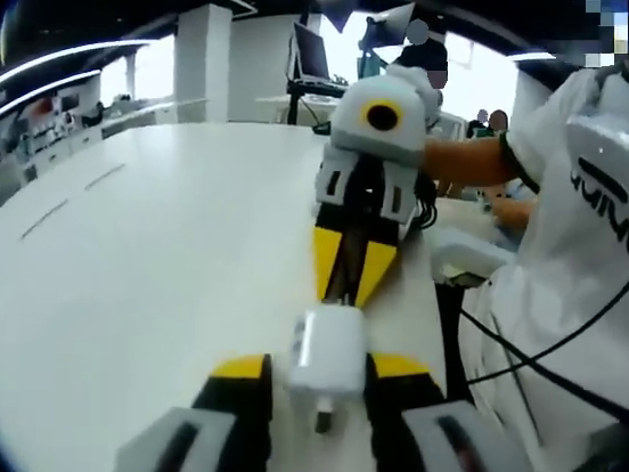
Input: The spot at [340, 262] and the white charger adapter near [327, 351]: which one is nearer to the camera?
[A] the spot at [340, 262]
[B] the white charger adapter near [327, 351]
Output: [B] the white charger adapter near [327, 351]
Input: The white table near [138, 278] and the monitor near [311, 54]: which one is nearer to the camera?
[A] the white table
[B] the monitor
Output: [A] the white table
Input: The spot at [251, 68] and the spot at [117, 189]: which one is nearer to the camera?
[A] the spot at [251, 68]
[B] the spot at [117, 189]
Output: [B] the spot at [117, 189]
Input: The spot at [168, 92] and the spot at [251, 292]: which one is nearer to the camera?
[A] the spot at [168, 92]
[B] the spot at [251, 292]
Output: [B] the spot at [251, 292]
